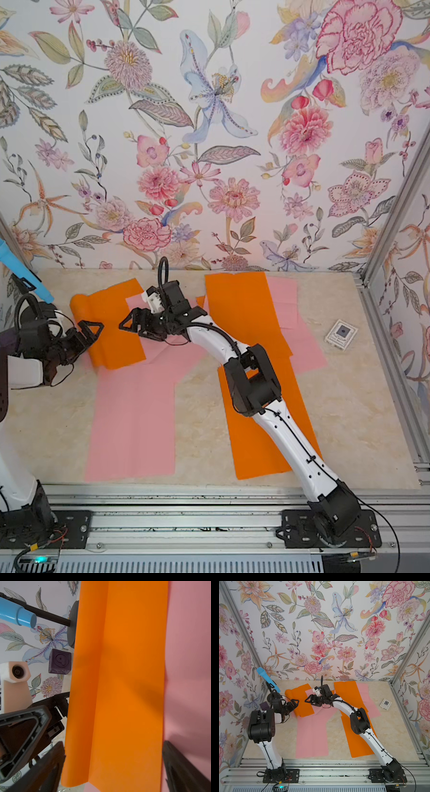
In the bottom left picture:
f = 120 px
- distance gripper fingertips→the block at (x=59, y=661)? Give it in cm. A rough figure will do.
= 31
